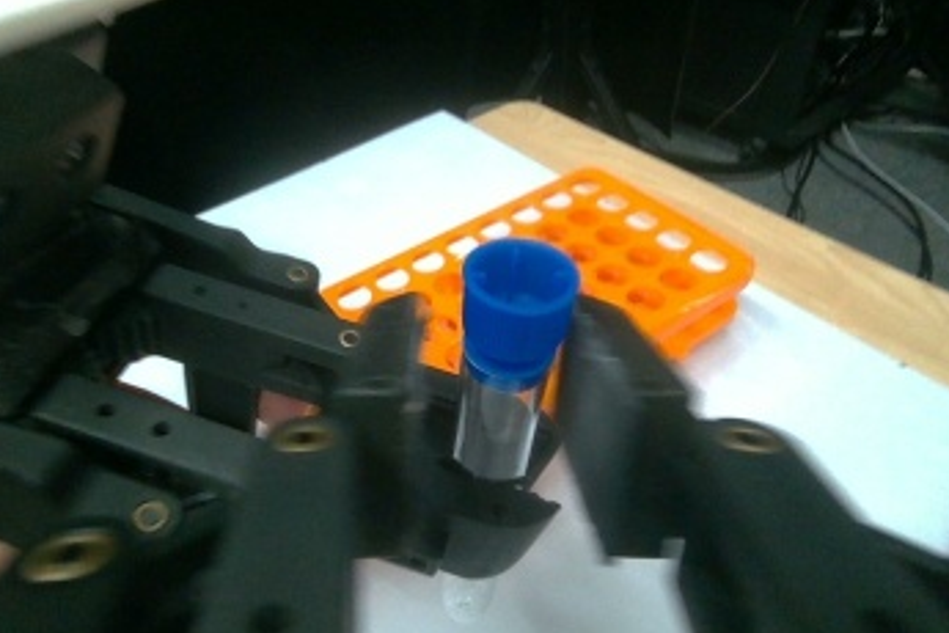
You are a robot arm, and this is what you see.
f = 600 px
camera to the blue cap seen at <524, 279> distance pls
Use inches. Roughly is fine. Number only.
4

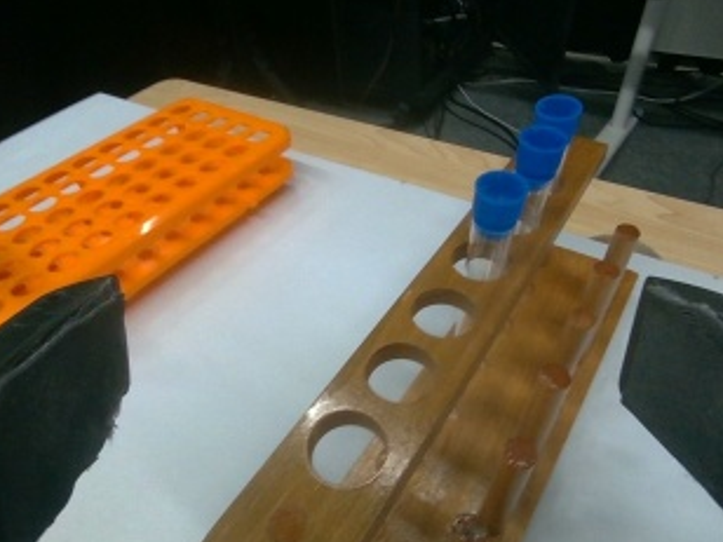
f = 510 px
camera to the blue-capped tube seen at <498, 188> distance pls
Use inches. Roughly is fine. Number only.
6

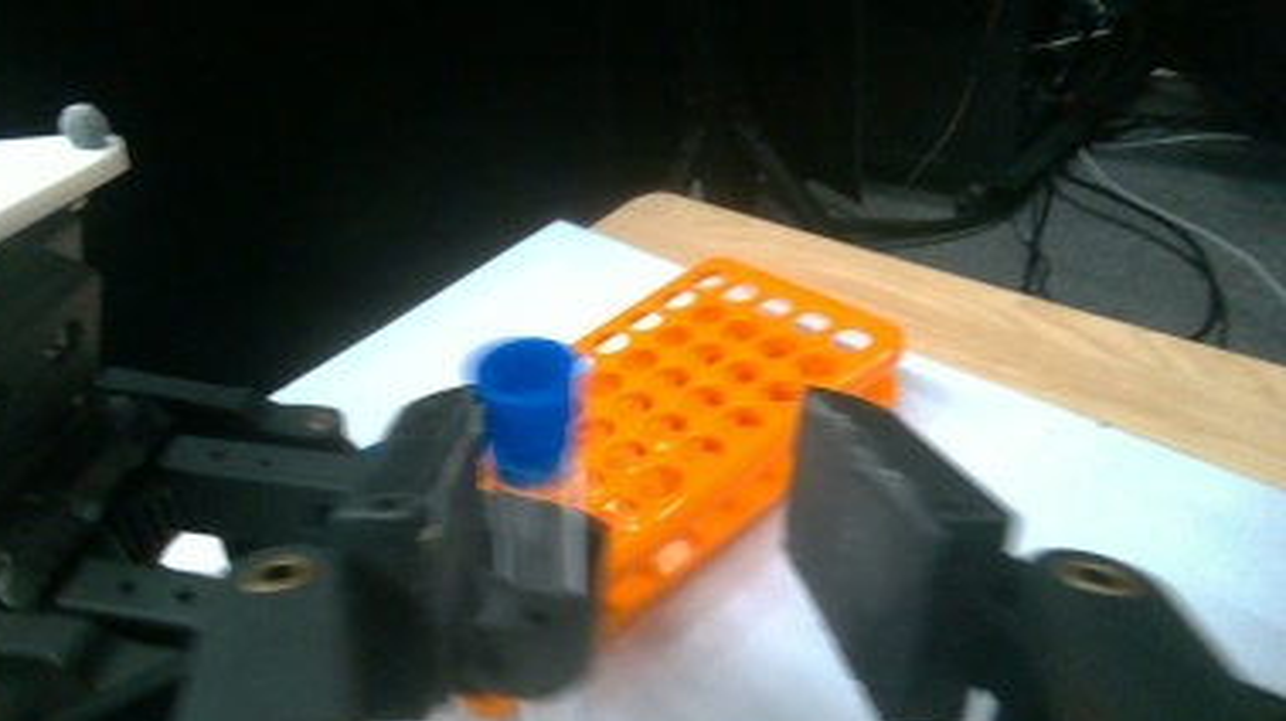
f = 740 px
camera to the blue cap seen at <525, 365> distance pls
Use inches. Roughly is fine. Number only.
5

